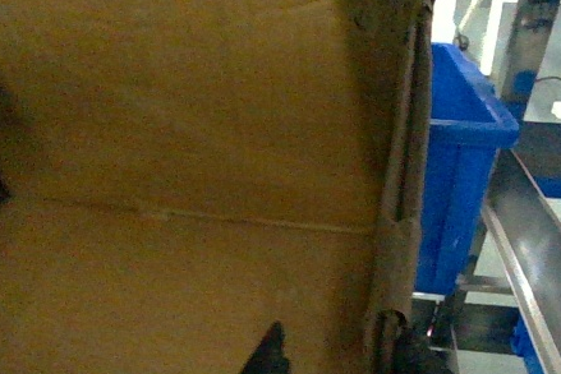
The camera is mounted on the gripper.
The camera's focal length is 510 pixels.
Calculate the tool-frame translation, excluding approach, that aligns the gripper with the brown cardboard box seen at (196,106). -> 2.6 in left; 0.8 in down
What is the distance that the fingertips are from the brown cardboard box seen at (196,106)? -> around 8.8 in
